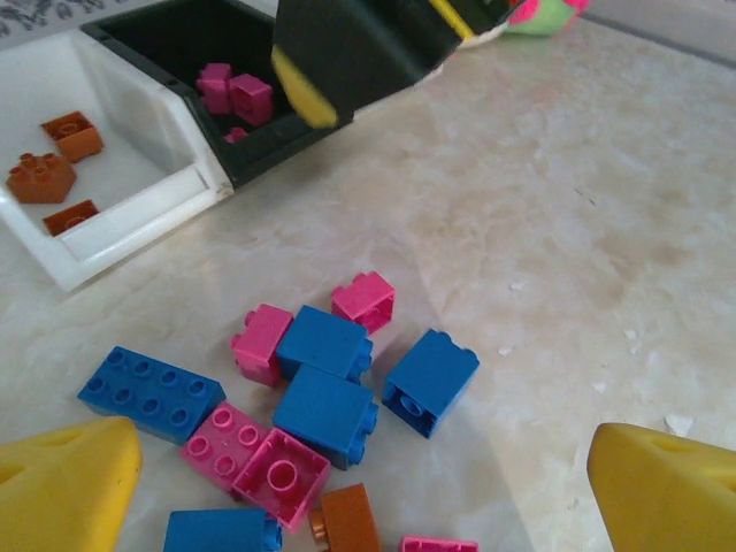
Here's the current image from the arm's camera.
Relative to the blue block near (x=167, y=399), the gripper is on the right.
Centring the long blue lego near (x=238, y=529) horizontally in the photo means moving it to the right.
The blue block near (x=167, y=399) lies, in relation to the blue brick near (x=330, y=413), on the left side of it in the image.
